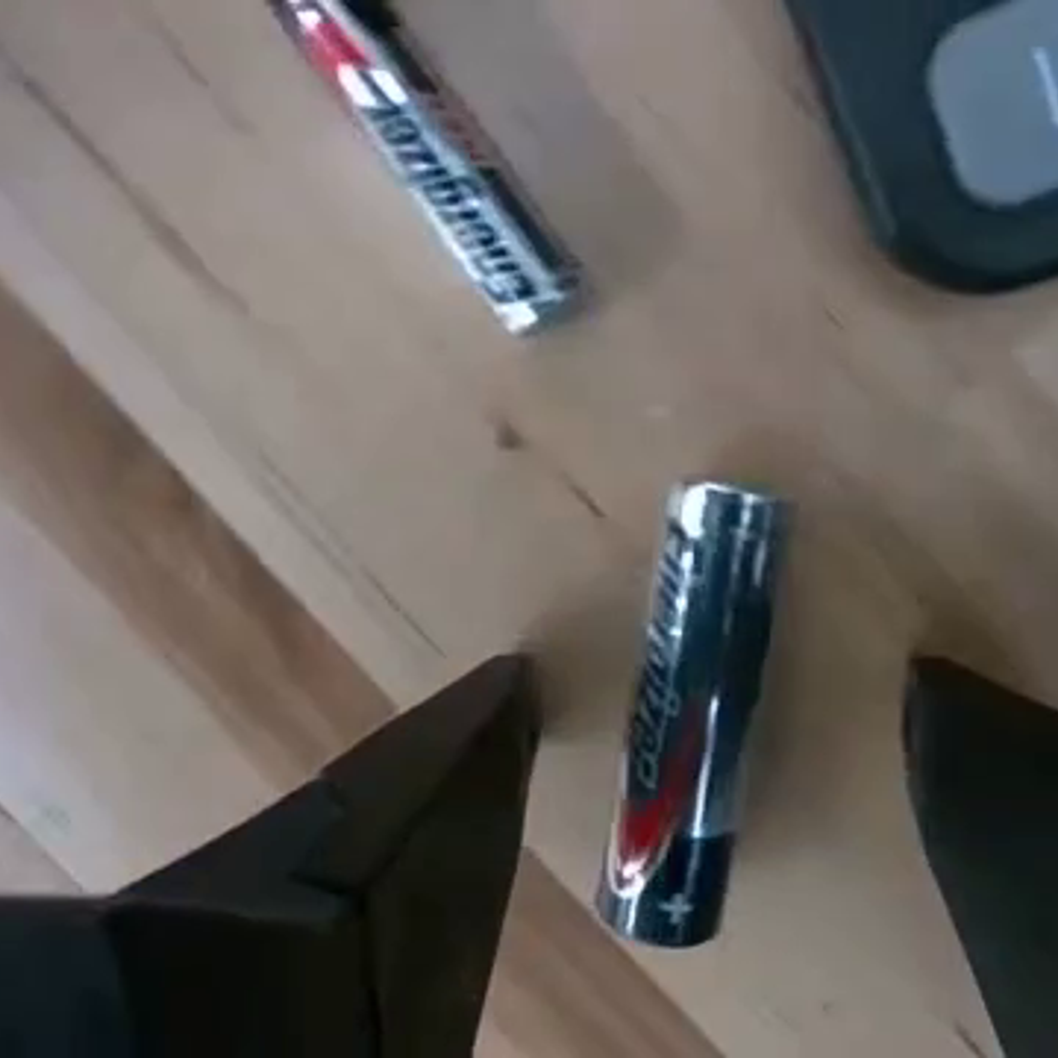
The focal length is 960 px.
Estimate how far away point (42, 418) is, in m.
0.10
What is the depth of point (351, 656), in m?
0.11
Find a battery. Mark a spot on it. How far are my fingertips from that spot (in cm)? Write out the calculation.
Where the fingertips would meet: pixel (729, 704), depth ~ 11.0 cm
Battery: pixel (724, 533), depth ~ 9.0 cm
Forward = object depth - fingertip depth = 9.0 - 11.0 = -2.0 cm
Right of the fingertips ~ -0.2 cm
Down from the fingertips ~ -1.9 cm
Total distance = sqrt(forward**2 + right**2 + down**2) = sqrt((-2.0)**2 + (-0.2)**2 + (-1.9)**2) = 2.8 cm
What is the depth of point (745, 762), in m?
0.10
